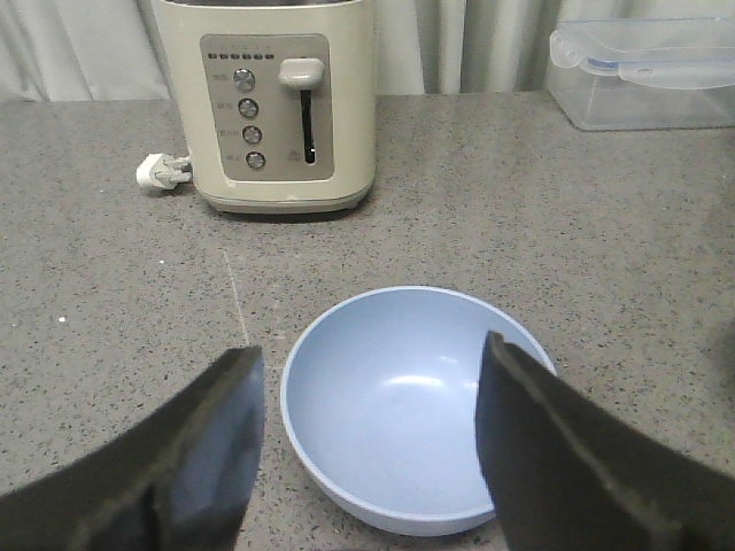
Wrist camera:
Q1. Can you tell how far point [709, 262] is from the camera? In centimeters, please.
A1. approx. 42.6 cm

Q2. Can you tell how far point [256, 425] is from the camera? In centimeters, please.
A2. approx. 10.8 cm

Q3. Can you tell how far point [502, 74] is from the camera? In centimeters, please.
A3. approx. 66.3 cm

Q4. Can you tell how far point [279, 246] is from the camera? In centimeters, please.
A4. approx. 44.1 cm

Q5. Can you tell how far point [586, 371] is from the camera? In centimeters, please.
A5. approx. 34.7 cm

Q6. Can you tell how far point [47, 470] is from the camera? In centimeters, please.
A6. approx. 29.8 cm

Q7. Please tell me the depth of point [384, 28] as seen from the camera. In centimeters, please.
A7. approx. 61.3 cm

